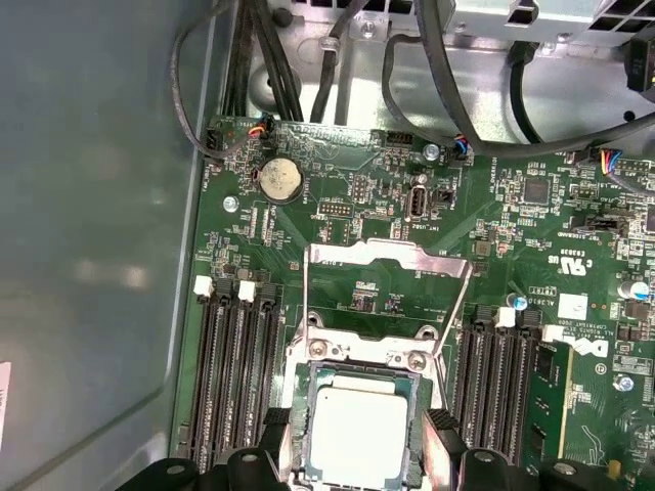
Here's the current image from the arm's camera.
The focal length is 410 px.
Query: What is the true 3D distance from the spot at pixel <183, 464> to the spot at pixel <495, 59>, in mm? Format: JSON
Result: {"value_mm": 225}
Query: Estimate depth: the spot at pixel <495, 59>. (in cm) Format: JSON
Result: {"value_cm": 20.9}
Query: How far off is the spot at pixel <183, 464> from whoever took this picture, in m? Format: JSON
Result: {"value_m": 0.104}
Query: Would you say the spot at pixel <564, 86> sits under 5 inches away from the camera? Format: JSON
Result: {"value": false}
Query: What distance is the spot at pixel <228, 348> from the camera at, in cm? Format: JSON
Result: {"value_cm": 19.4}
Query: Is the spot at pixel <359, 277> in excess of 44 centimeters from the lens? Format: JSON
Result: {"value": false}
